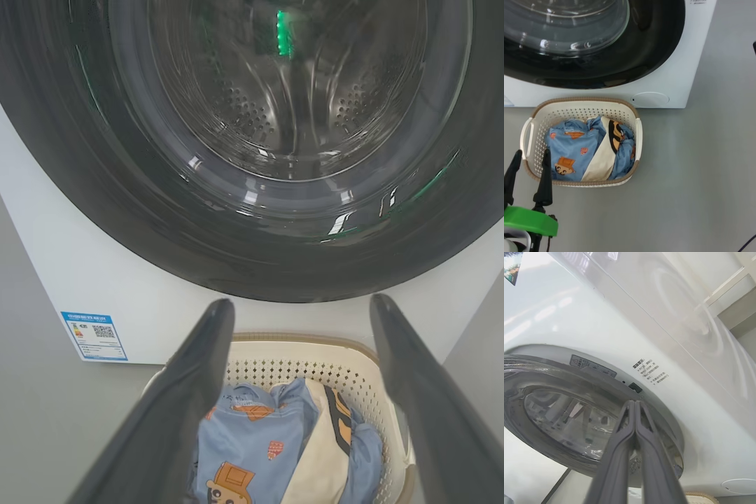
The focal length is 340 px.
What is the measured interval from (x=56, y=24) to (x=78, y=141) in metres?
0.088

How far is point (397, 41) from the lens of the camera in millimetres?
300

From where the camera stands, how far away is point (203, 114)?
369 millimetres

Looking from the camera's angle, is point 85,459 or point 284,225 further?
point 85,459

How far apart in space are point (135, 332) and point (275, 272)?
9.93 inches

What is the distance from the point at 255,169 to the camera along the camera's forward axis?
0.400m

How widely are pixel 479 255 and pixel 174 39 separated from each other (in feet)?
1.320

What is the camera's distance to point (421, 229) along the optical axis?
0.332 m

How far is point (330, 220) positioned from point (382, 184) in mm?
67

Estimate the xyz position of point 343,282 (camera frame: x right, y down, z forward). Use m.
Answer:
(0.104, 0.035, 0.379)

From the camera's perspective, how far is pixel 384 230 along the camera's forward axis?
0.347 meters

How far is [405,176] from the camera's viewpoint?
1.092 ft

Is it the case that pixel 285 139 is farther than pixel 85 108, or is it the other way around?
pixel 285 139

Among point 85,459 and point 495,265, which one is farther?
point 85,459

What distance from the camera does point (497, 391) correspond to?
53.6 centimetres

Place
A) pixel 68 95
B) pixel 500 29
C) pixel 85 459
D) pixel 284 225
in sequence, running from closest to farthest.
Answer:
pixel 500 29 → pixel 68 95 → pixel 284 225 → pixel 85 459

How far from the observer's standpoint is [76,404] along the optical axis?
541 mm

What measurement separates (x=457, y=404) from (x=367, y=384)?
16.88 inches

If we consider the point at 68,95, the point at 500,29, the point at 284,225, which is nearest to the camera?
the point at 500,29

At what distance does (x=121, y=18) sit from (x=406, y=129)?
0.269m

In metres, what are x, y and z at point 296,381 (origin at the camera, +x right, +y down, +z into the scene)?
(0.064, 0.187, 0.486)

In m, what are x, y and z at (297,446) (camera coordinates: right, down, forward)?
(0.053, 0.231, 0.393)

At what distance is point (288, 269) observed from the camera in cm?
38.3
